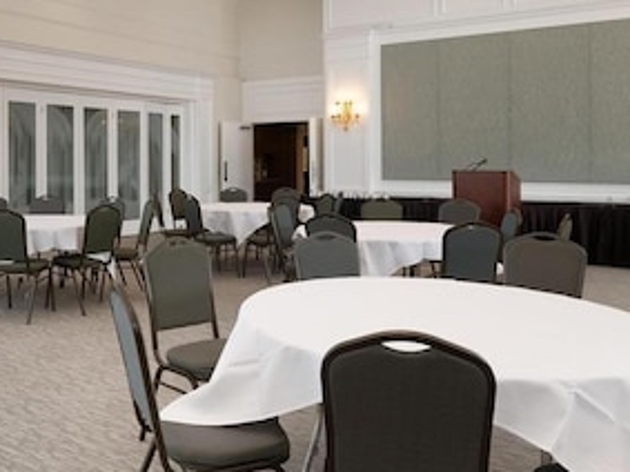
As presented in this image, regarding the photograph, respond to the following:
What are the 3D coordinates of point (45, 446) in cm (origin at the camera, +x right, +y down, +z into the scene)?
(-139, 108, 354)

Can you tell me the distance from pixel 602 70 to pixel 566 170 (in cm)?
149

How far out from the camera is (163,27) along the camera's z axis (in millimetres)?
12182

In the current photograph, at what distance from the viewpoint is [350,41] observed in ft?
39.0

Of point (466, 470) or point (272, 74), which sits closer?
point (466, 470)

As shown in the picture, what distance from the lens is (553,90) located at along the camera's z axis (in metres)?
10.8

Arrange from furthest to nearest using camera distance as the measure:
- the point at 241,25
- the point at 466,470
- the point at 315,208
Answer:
the point at 241,25, the point at 315,208, the point at 466,470

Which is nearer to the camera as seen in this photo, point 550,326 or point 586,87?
point 550,326

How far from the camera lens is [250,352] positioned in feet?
8.64

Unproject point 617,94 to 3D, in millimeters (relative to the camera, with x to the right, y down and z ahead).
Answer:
(4111, -2032, 10470)

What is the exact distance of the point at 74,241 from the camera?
650 cm

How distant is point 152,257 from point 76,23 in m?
8.24

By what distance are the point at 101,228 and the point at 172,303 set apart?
304 centimetres

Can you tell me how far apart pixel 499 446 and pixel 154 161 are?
10.1 metres

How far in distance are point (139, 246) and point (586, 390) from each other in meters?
5.70

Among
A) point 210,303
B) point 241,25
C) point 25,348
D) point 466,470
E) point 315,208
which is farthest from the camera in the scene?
point 241,25

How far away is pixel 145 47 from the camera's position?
11.8m

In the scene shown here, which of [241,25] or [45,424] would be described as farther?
[241,25]

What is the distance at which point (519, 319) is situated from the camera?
2.96 metres

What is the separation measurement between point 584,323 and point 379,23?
9464 millimetres

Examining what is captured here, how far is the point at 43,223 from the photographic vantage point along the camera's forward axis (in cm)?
676

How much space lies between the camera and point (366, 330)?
2.60 m

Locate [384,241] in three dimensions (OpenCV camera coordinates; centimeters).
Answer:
(52, 2, 594)
